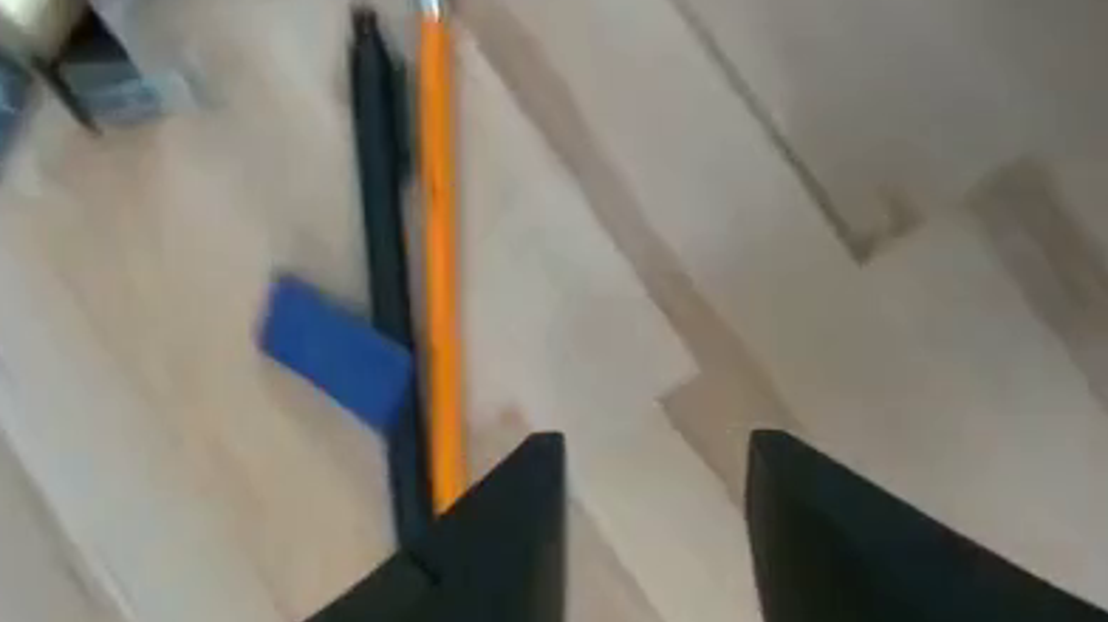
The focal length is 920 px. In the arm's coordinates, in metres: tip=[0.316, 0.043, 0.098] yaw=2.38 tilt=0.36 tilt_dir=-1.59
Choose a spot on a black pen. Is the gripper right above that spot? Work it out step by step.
Black pen: pixel (374, 188)
Where the gripper would land: (748, 360)
Error right in the picture: about -0.090 m
Error up in the picture: about 0.041 m
Picture right, in the arm's axes = (cos(yaw), sin(yaw)) = (cos(2.38), sin(2.38)) = (-0.724, 0.690)
Picture up, in the arm's axes = (-sin(yaw), cos(yaw)) = (-0.690, -0.724)
Move = error right * picture right + error up * picture up = -0.090 * (-0.724, 0.690) + 0.041 * (-0.690, -0.724) = (0.037, -0.092) m
New position = tip + move = (0.316, 0.043) + (0.037, -0.092) = (0.353, -0.049) m
Length of the move = sqrt(0.037^2 + (-0.092)^2) = 0.099 m
Lined up (within 0.02 m)? 0.099 >= 0.02, so no
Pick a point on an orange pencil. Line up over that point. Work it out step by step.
Orange pencil: pixel (439, 216)
Where the gripper would land: (748, 360)
Error right in the picture: about -0.074 m
Error up in the picture: about 0.034 m
Picture right, in the arm's axes = (cos(yaw), sin(yaw)) = (cos(2.38), sin(2.38)) = (-0.724, 0.690)
Picture up, in the arm's axes = (-sin(yaw), cos(yaw)) = (-0.690, -0.724)
Move = error right * picture right + error up * picture up = -0.074 * (-0.724, 0.690) + 0.034 * (-0.690, -0.724) = (0.030, -0.076) m
New position = tip + move = (0.316, 0.043) + (0.030, -0.076) = (0.346, -0.033) m
Length of the move = sqrt(0.030^2 + (-0.076)^2) = 0.082 m
Lined up to begin with (within 0.02 m)? 0.082 >= 0.02, so no
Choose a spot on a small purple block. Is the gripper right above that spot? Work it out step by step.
Small purple block: pixel (334, 357)
Where the gripper would land: (748, 360)
Error right in the picture: about -0.098 m
Error up in the picture: about 0.000 m
Picture right, in the arm's axes = (cos(yaw), sin(yaw)) = (cos(2.38), sin(2.38)) = (-0.724, 0.690)
Picture up, in the arm's axes = (-sin(yaw), cos(yaw)) = (-0.690, -0.724)
Move = error right * picture right + error up * picture up = -0.098 * (-0.724, 0.690) + 0.000 * (-0.690, -0.724) = (0.071, -0.068) m
New position = tip + move = (0.316, 0.043) + (0.071, -0.068) = (0.387, -0.025) m
Length of the move = sqrt(0.071^2 + (-0.068)^2) = 0.098 m
Lined up (within 0.02 m)? 0.098 >= 0.02, so no
